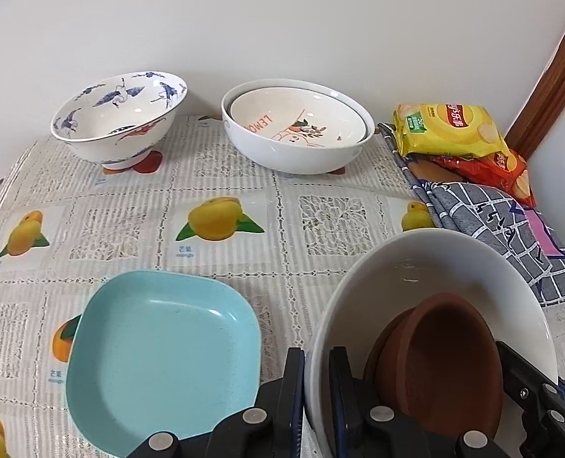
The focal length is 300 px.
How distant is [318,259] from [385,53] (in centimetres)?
36.7

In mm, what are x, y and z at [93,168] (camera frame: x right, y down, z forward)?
(-254, -92, 349)

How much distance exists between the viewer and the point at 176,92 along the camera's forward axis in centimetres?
35.8

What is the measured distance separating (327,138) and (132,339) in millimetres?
352

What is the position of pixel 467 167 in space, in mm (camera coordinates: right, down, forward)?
(295, -113, 424)

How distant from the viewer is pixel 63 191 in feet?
1.03

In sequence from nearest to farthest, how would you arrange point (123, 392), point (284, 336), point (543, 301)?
1. point (123, 392)
2. point (284, 336)
3. point (543, 301)

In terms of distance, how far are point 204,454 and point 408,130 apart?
1.496ft

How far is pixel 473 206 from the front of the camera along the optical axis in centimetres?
34.7

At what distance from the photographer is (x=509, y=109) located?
0.50 metres

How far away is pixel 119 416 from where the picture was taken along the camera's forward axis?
0.17 meters

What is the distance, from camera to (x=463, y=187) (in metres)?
0.36

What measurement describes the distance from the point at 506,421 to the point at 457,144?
402 millimetres

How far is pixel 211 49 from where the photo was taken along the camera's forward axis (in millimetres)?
385

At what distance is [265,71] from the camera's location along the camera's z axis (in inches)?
16.80

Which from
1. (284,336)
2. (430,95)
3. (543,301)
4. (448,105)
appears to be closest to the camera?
(284,336)

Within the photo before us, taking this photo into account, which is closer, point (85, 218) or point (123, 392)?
point (123, 392)

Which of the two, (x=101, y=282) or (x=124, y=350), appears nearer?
(x=124, y=350)

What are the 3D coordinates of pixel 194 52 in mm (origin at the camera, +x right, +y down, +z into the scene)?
(-135, -265, 383)

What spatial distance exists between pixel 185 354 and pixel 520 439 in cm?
22.6

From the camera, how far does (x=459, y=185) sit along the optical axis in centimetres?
36.2

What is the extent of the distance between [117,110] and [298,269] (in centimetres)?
35.3

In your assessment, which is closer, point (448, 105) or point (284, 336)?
point (284, 336)
